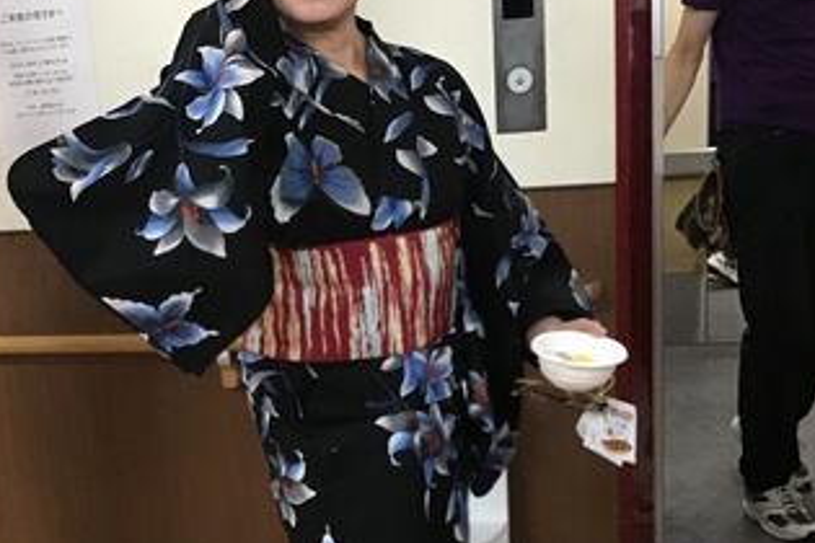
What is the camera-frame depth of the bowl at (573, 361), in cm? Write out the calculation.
Edges: (530, 342), (626, 361)
Real span across the line of sight ≈ 11.9 cm
Span in the image = √((626 − 530)² + (361 − 342)²) = 98 px
Focal length ≈ 1230 px
Distance = focal length × real span ÷ span in the image = 1230 × 11.9 ÷ 98 = 149.4 cm
